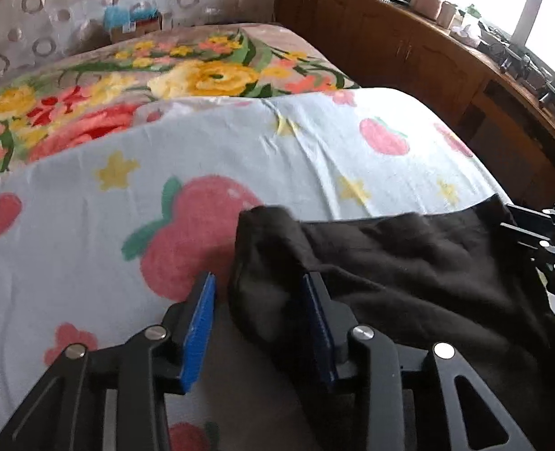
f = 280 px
The spot at pixel (281, 59) has a depth from the camera of 82.4 centimetres.
Looking through the camera, the spot at pixel (63, 308) is about 10.5 centimetres away.
The depth of the spot at pixel (474, 351) is 10.9 centimetres.
The camera's distance to the spot at pixel (438, 98) is greater than its distance to the spot at pixel (128, 174) by 81.7 centimetres.
In camera coordinates, the spot at pixel (144, 19) has a depth of 107.9 centimetres.
Going straight from the spot at pixel (474, 351) to the spot at pixel (204, 175) covers 18.7 centimetres.
Looking through the camera, the spot at pixel (204, 175) is about 16.3 centimetres away.
